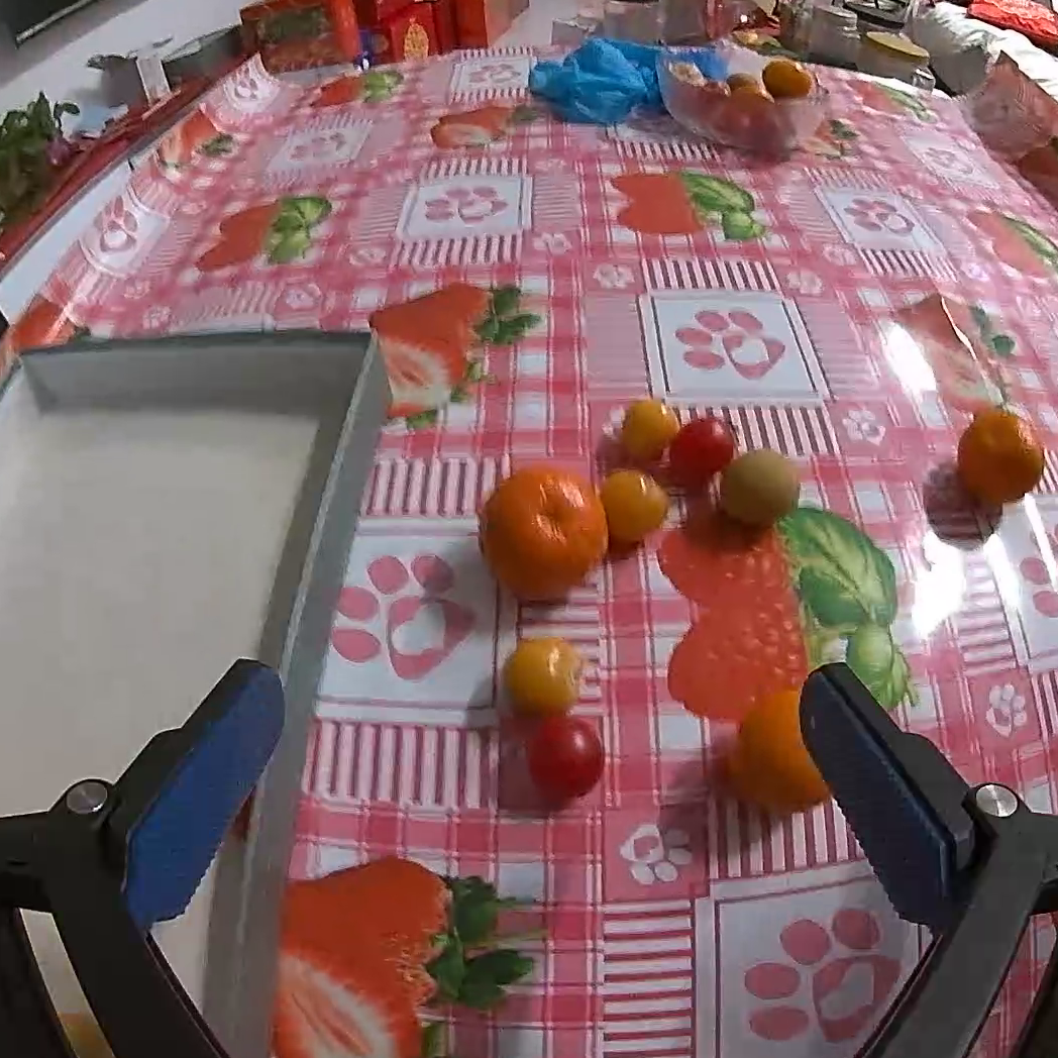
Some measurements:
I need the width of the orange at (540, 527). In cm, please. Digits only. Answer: 3.6
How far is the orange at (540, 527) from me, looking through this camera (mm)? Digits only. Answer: 178
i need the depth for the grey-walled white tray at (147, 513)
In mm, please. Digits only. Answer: 220
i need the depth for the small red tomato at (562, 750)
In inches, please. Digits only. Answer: 6.1
